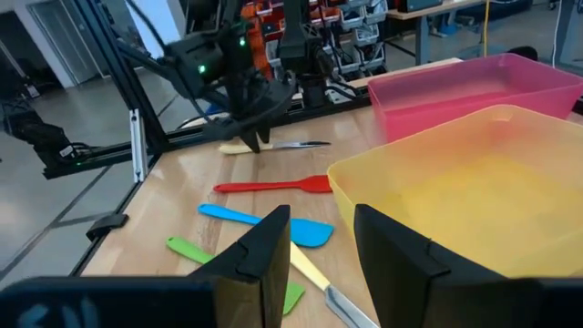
Relative position in the image: is the blue spatula seen at (311, 231) right or left of the green spatula seen at (177, 244)?
a) left b) right
Answer: b
The location of the cream-handled knife seen at (339, 303): how do I move the green spatula seen at (177, 244) there, using the camera's left/right, up/down and forward/back?
a) 7in to the left, then 1in down, then 4in back b) 7in to the right, then 1in up, then 4in back c) 7in to the right, then 1in down, then 4in back d) 7in to the left, then 1in up, then 4in back
Answer: c
Considering only the image's vertical axis, to reach the blue spatula seen at (311, 231), which way does the cream-handled knife seen at (339, 303) need to move?
a) down b) up
Answer: b
In this wrist-camera shot, is the cream handle seen at (301, 261) to the right or the left of the green spatula seen at (177, 244)?
a) right b) left
Answer: a
